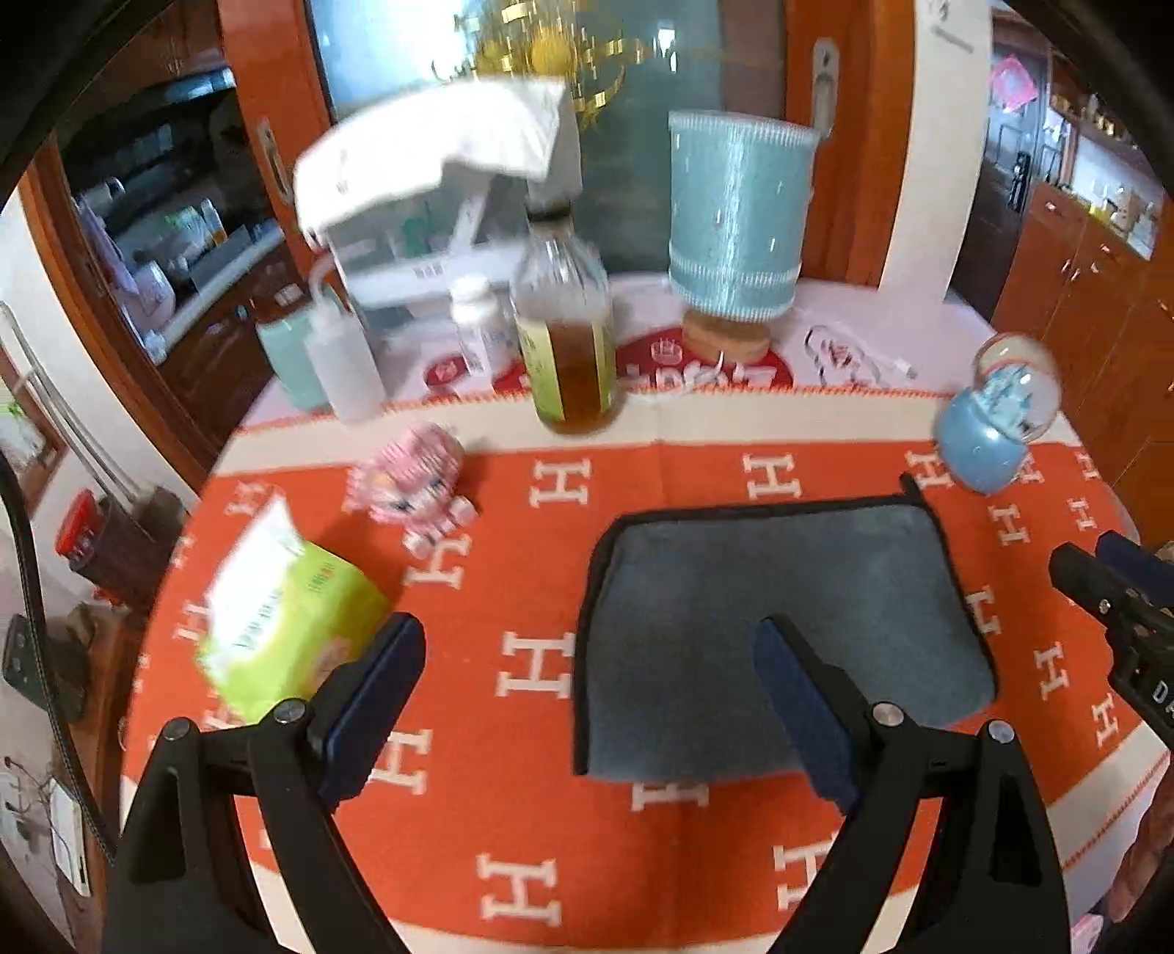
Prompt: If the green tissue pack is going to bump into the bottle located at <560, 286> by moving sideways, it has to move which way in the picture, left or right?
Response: right

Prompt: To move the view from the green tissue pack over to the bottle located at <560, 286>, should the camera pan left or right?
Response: right

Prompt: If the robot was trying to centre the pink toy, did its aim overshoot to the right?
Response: yes

